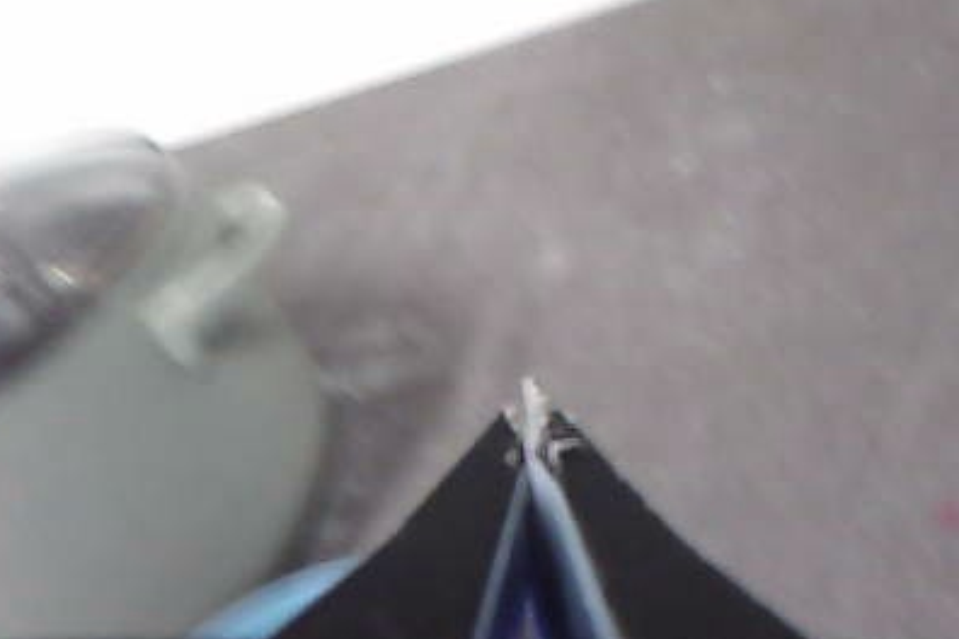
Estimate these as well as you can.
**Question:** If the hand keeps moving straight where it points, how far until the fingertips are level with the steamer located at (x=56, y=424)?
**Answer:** I'd say 16 cm.

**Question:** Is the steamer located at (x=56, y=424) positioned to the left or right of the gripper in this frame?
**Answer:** Looks like left.

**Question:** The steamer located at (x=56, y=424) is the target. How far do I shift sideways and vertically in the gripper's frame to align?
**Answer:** Shift 14 cm to the left and 10 cm down.

